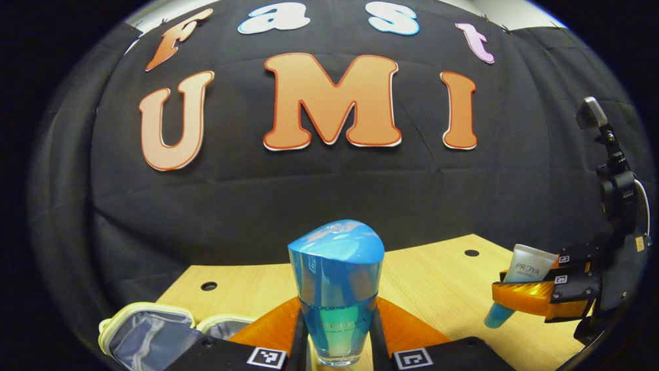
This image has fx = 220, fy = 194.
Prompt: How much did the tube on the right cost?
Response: Can't tell from the photo.

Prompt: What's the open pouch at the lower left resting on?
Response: The wooden table.

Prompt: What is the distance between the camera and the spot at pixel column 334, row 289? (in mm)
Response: 89 millimetres.

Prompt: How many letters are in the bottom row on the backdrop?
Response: Three.

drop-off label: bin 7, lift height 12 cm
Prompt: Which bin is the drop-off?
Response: Bin 7.

